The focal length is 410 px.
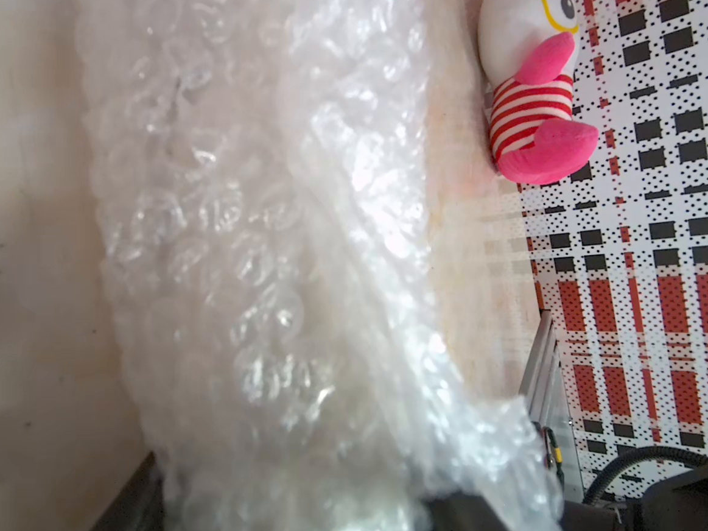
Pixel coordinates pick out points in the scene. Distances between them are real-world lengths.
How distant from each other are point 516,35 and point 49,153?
38.3cm

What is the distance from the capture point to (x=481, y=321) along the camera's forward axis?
0.364m

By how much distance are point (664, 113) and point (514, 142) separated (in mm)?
224

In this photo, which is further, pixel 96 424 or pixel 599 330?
pixel 599 330

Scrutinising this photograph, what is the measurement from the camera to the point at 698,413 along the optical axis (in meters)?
0.568

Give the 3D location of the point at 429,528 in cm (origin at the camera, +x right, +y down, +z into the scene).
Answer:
(1.2, 4.2, 7.5)

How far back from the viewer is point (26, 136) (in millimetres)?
73

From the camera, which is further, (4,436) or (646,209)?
(646,209)

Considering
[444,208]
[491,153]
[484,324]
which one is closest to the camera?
[444,208]

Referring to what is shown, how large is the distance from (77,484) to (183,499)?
32 millimetres

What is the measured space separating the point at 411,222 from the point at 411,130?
0.016 metres

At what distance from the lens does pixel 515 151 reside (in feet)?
1.249

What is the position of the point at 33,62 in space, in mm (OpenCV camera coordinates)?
(-67, -40, 74)

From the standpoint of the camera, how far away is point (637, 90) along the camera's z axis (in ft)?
1.598

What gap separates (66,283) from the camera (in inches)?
3.21

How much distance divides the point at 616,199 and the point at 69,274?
1.914 feet

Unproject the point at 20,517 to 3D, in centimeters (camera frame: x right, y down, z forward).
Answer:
(-6.6, 4.7, 7.5)

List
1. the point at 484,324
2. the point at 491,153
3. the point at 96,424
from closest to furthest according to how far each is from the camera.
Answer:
the point at 96,424
the point at 484,324
the point at 491,153

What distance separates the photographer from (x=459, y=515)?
0.077 meters

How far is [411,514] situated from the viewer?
0.074 m

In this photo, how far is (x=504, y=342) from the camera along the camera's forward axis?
43.3cm

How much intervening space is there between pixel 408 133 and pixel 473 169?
12.74 inches

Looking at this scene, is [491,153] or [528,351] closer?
[491,153]
